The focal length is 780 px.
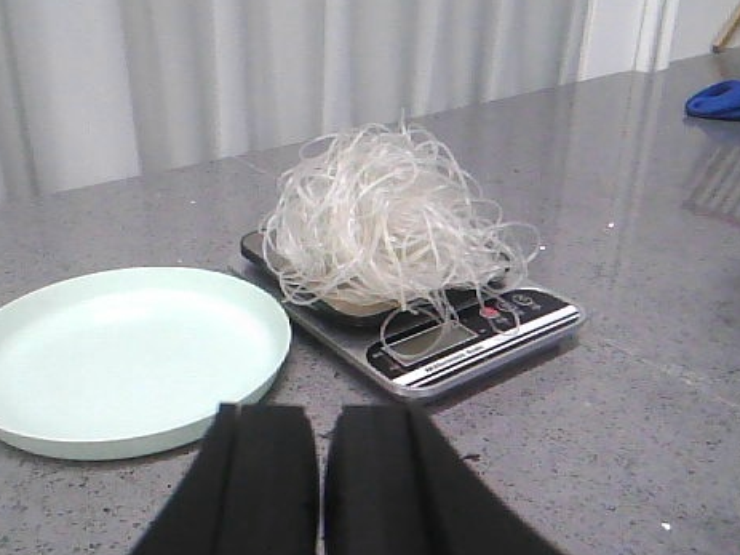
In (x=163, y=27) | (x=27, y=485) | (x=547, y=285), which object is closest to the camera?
(x=27, y=485)

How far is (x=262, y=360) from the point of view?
446mm

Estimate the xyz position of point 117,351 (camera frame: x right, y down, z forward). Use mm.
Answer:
(-151, 44, 461)

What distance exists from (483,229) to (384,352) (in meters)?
0.10

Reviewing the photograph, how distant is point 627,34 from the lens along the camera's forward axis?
1.18 metres

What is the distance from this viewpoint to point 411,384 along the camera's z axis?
0.41 metres

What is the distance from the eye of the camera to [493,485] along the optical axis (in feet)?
1.21

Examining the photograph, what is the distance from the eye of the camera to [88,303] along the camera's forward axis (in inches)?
19.73

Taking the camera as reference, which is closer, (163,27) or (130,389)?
(130,389)

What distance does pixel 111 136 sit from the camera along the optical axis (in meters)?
0.73

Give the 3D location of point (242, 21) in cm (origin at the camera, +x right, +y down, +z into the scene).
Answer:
(-12.9, -25.7, 78.5)

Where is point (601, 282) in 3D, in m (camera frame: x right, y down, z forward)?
(0.163, 0.003, 0.565)

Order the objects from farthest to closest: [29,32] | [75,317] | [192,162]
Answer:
[192,162] > [29,32] > [75,317]

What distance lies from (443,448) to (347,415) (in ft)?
0.06

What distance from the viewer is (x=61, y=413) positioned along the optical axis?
1.323ft

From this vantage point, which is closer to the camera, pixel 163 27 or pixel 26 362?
pixel 26 362

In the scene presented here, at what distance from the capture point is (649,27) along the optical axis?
1.19m

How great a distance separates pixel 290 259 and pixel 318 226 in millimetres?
34

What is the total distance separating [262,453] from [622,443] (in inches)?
13.30

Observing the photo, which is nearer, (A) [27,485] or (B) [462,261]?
(A) [27,485]

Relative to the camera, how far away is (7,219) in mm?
654

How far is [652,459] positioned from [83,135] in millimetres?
568

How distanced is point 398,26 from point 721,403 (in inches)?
24.84
